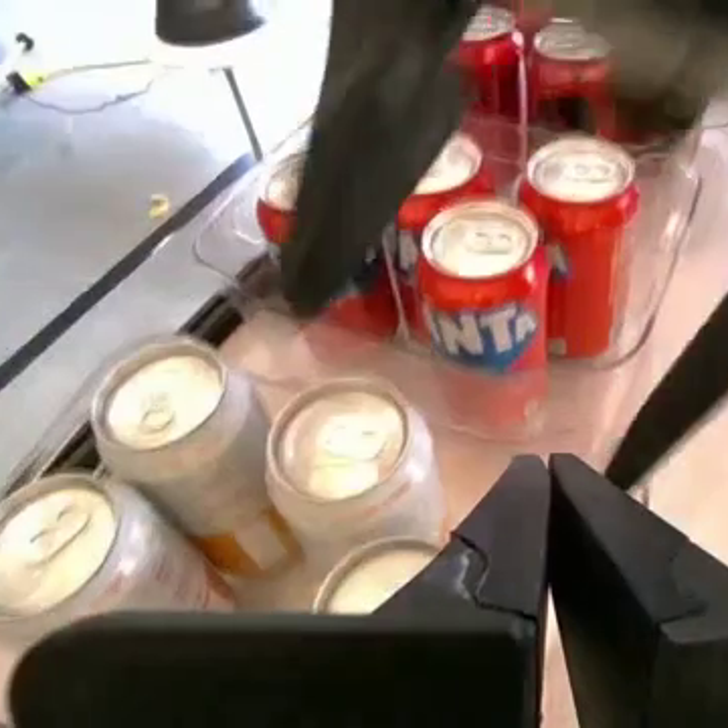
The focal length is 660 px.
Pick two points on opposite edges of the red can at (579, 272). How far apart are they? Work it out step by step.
Real span ~ 12.6 cm
Edge pixels: (579, 136), (579, 356)
Span in the image = 356 - 136 = 220 px
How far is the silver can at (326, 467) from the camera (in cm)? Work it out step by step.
Real span ~ 6.1 cm
Edge pixels: (268, 475), (433, 454)
Span in the image = sqrt((433 - 268)**2 + (475 - 454)**2) = 166 px
Distance from the camera = focal length * real span / span in the image = 660 * 6.1 / 166 = 24.3 cm
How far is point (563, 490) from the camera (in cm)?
8.9
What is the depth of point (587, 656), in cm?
7.7
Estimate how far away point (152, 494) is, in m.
0.27
